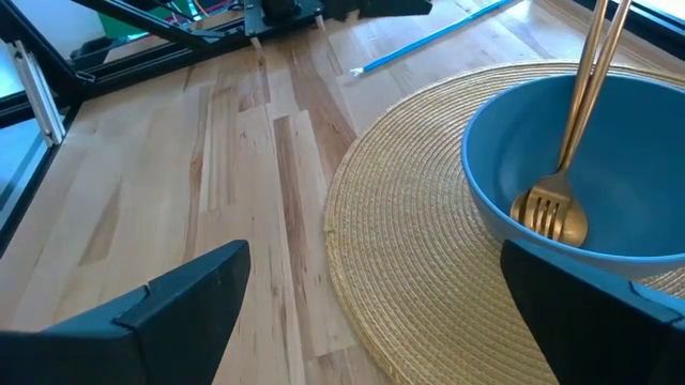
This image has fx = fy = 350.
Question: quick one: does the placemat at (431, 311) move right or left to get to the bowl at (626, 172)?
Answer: right

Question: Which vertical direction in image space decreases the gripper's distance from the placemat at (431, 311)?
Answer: down

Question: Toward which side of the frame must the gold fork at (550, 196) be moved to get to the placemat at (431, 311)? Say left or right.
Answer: left

